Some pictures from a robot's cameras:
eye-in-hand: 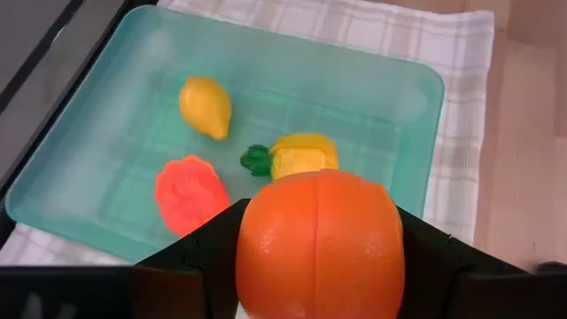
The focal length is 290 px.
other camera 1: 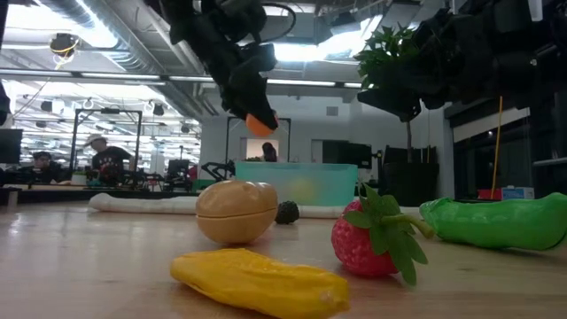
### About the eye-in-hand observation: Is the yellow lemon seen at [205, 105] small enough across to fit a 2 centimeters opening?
no

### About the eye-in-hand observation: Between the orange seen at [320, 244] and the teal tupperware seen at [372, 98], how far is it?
approximately 21.6 centimeters

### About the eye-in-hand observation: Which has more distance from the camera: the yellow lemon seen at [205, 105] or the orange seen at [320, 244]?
the yellow lemon

